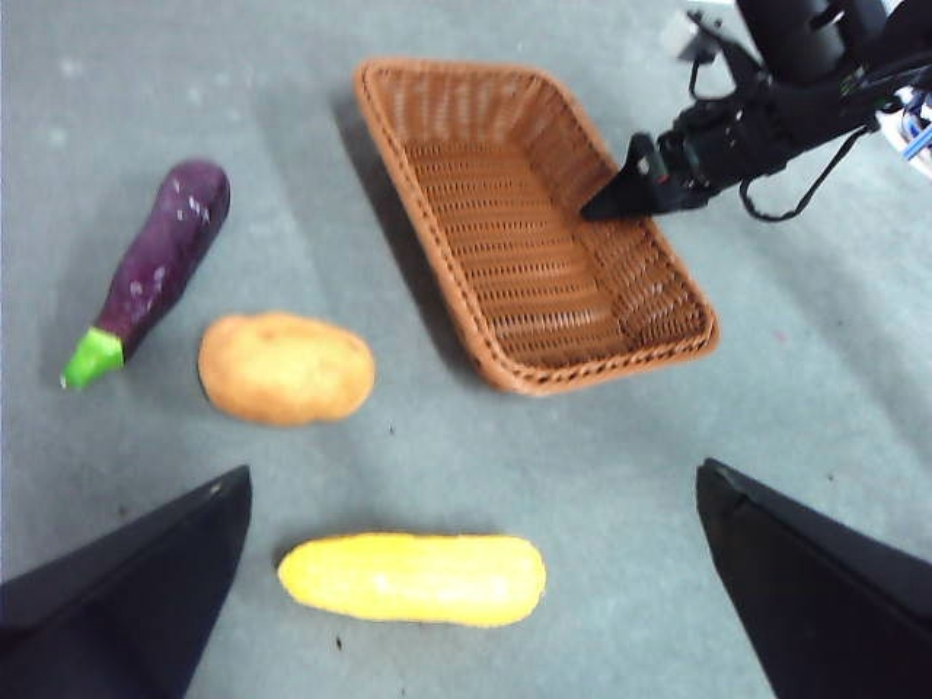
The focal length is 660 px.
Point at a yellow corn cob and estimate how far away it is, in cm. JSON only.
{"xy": [411, 578], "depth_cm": 31.8}
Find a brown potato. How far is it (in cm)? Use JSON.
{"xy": [287, 369], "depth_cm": 34.1}
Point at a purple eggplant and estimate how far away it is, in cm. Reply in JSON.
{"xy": [162, 262], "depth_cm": 37.0}
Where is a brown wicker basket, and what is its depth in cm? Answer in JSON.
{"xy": [605, 366], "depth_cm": 40.8}
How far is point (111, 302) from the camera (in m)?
0.353
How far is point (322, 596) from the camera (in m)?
0.311
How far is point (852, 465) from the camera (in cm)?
53.1
